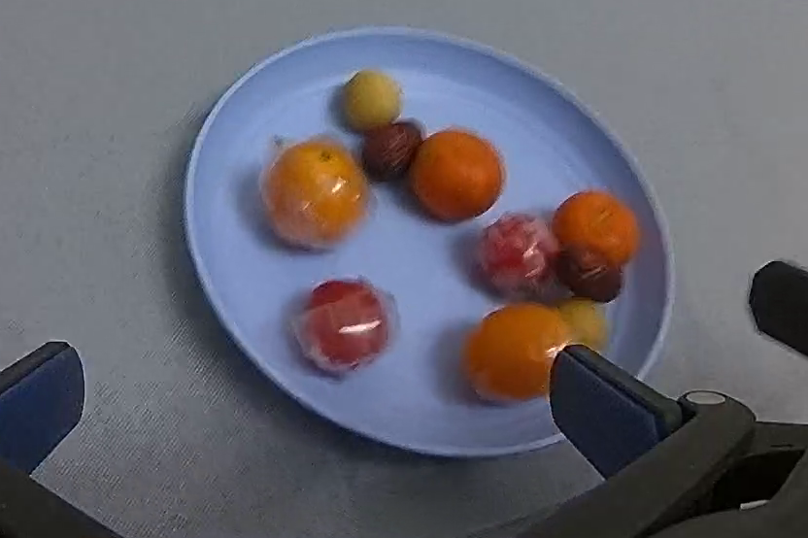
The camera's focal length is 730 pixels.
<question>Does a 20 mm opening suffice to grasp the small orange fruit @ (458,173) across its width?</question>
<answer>no</answer>
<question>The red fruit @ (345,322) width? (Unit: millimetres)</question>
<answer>about 33 mm</answer>
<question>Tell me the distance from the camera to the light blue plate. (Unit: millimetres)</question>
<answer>about 249 mm</answer>
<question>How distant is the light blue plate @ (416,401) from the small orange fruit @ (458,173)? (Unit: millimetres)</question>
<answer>about 93 mm</answer>
